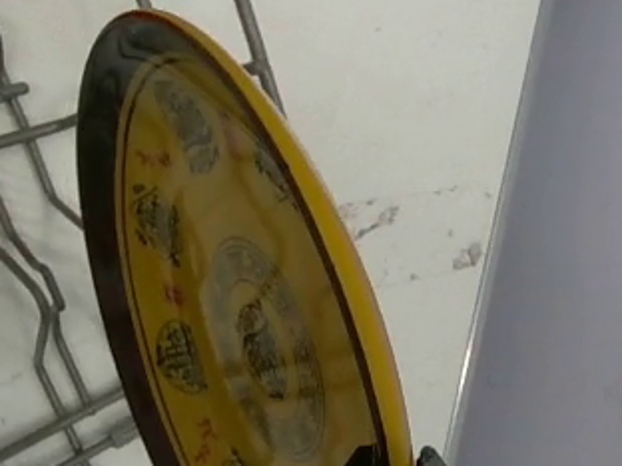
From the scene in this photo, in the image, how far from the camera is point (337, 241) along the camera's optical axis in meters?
0.127

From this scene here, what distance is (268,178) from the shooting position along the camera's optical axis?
0.551 feet

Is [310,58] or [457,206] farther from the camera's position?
[457,206]

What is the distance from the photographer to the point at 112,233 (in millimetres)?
226

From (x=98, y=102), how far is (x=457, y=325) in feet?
0.893

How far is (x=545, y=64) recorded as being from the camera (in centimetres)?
50.6

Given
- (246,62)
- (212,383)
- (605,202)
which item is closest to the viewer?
(212,383)

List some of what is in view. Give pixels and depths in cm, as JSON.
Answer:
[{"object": "yellow-brown patterned plate", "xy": [248, 321], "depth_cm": 19.5}]

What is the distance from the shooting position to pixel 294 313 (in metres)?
0.176

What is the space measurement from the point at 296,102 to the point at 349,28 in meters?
0.049

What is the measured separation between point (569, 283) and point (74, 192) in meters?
0.281

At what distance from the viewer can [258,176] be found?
0.563 ft

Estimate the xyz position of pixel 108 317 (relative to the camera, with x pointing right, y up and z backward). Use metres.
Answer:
(-0.059, -0.025, -0.238)

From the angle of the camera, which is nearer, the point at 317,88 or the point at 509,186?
the point at 317,88

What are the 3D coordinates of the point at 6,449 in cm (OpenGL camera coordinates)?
(-10.8, -7.7, -28.4)

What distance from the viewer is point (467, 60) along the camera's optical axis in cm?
43.4

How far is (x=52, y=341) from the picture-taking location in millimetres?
299

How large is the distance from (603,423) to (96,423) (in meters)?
0.261
